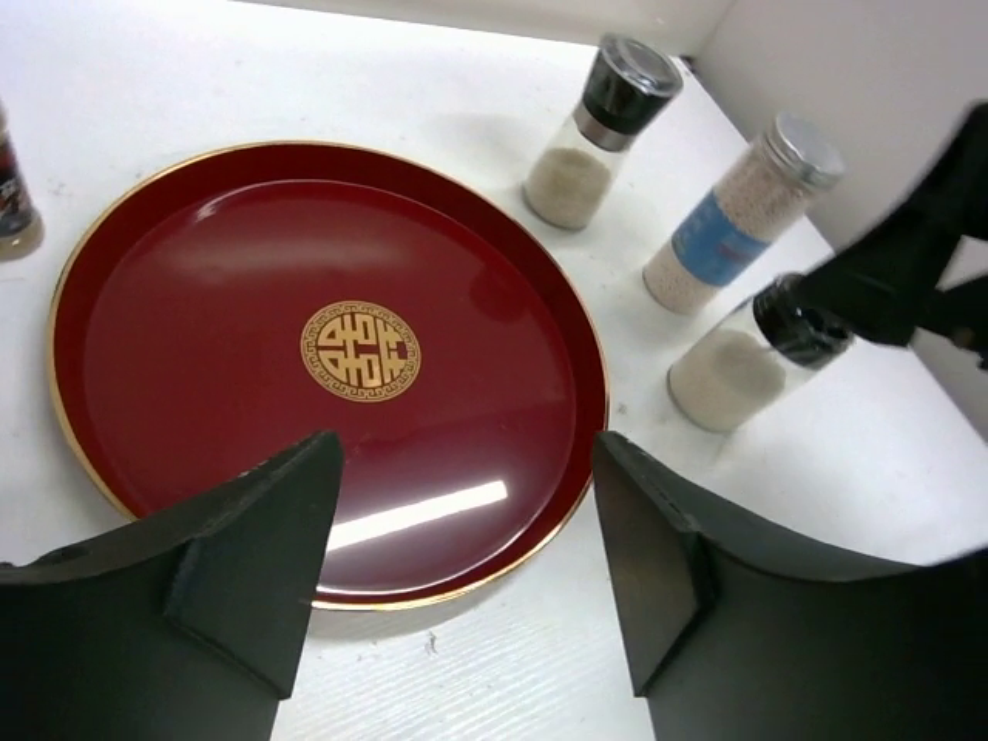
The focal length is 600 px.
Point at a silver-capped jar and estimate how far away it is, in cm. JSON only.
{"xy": [791, 165], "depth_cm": 37.0}
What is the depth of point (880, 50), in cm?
60.9
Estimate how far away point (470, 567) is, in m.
0.31
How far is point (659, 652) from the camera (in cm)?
9.4
